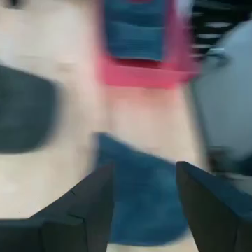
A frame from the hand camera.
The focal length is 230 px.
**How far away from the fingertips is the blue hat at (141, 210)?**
22.7 cm from the fingertips.

